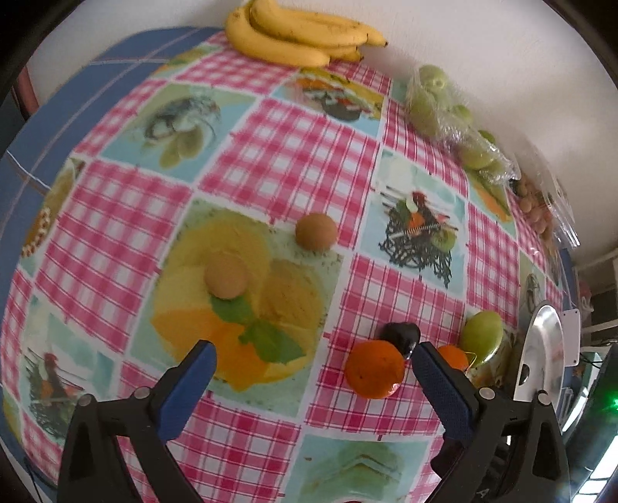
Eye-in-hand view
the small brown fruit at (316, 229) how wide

approximately 2.7 cm

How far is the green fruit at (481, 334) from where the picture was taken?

approximately 15.2 cm

